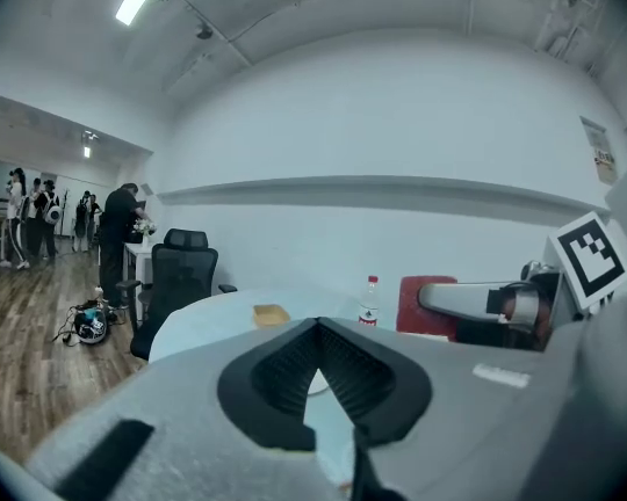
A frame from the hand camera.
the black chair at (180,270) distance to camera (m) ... 1.15
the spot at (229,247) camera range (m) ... 1.53
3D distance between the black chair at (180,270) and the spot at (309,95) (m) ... 1.69
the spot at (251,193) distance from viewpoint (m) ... 1.43
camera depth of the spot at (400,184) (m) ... 0.98
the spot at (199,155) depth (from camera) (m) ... 1.55
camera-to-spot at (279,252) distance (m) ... 1.32
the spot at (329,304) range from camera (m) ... 0.92
